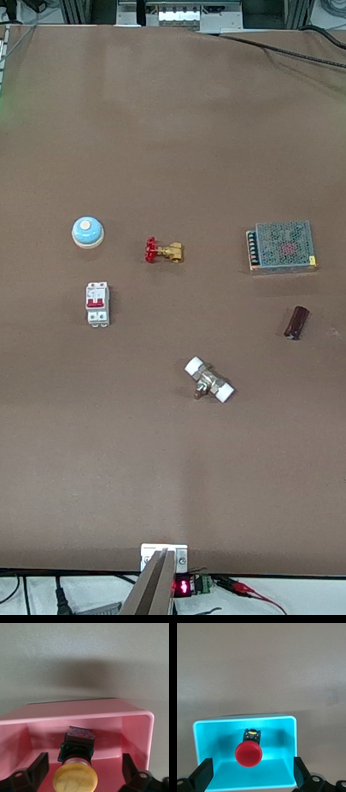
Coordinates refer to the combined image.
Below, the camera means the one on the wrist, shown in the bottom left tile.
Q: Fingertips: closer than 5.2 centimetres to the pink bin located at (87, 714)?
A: no
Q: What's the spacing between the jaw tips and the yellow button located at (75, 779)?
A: 0.052 metres
